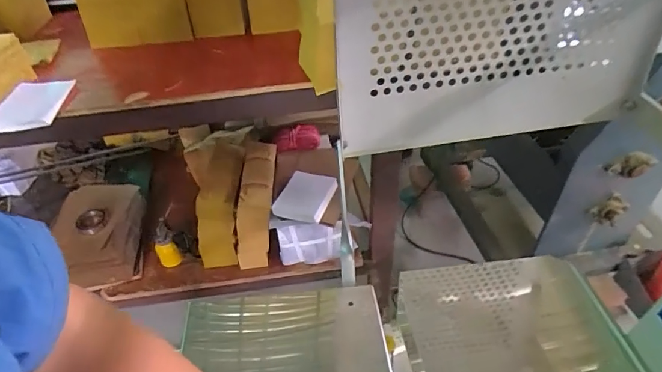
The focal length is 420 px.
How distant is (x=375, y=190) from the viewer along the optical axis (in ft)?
3.45

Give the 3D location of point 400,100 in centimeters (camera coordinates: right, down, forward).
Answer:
(10.5, -13.0, 66.0)

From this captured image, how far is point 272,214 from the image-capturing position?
3.245 feet

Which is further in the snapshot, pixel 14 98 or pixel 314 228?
pixel 314 228

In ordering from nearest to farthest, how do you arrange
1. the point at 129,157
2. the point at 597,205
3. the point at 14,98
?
the point at 14,98 < the point at 597,205 < the point at 129,157

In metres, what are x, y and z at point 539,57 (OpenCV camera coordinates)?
(0.309, -0.191, 0.655)

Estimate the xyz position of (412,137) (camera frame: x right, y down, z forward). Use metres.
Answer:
(0.128, -0.076, 0.686)

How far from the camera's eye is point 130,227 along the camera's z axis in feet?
3.42

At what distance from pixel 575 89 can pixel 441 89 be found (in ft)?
0.73

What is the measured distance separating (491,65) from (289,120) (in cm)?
67.0

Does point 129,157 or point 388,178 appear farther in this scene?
point 129,157

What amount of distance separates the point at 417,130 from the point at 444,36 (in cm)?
14.3

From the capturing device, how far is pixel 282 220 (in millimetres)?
990

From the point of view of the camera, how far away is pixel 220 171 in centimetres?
121.9

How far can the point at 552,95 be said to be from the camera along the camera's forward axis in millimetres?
697

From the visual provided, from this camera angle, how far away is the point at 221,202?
1.00 metres

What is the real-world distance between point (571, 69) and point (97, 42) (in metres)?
0.99

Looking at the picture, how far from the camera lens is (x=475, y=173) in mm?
1802

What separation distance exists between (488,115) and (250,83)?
0.41 meters

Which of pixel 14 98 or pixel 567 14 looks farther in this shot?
pixel 14 98

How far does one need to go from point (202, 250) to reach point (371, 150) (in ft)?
1.89

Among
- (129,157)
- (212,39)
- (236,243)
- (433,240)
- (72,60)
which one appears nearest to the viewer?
(72,60)

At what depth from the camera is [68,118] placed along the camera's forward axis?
0.71 meters
